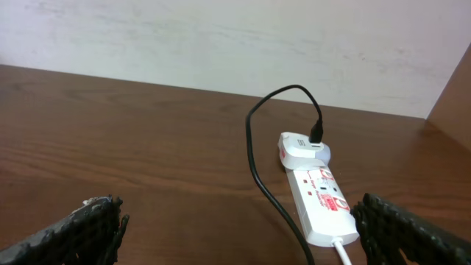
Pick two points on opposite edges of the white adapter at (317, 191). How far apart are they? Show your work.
Physical size ≈ 15.4 cm
Edges: (300, 135), (335, 247)
Size in the image = √((335 − 300)² + (247 − 135)²) = 117 px
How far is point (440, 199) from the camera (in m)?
0.366
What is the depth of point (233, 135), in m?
0.447
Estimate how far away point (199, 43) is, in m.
0.552
